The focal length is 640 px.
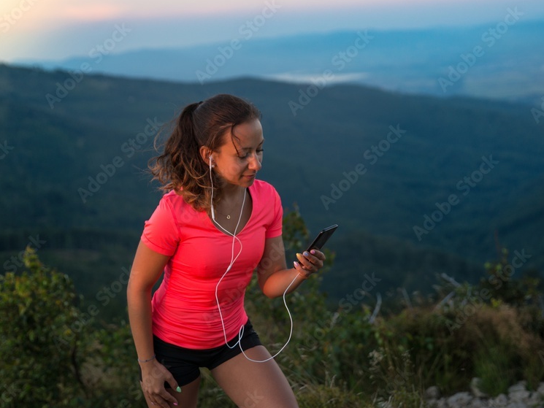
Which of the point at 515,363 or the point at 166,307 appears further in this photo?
the point at 515,363

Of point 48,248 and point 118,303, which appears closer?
point 118,303

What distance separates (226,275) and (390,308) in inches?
188

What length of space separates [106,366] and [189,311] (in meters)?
2.85

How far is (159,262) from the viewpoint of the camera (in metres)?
2.38

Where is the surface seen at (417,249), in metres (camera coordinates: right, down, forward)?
(14.79, 4.68, 64.82)

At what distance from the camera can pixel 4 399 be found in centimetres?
446

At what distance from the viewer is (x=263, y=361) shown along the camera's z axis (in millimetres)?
2562

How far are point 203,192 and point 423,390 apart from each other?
2550mm

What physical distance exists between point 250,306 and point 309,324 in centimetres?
50

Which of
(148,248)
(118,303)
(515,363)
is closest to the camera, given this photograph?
(148,248)

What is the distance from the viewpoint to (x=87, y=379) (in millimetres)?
5291

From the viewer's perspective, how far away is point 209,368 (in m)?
2.61

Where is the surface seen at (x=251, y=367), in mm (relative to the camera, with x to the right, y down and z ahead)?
(-80, 645, 2531)

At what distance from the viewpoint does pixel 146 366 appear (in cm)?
248

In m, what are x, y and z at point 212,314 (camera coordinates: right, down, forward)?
(-0.23, 0.44, 2.52)

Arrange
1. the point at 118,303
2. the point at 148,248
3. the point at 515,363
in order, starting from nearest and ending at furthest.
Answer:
the point at 148,248, the point at 515,363, the point at 118,303

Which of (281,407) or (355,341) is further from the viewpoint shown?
(355,341)

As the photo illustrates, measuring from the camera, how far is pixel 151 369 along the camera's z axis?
97.5 inches

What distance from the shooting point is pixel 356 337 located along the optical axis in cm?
471

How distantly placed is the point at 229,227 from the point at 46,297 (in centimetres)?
289

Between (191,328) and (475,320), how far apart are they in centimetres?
295

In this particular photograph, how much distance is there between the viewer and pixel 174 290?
2.52 m
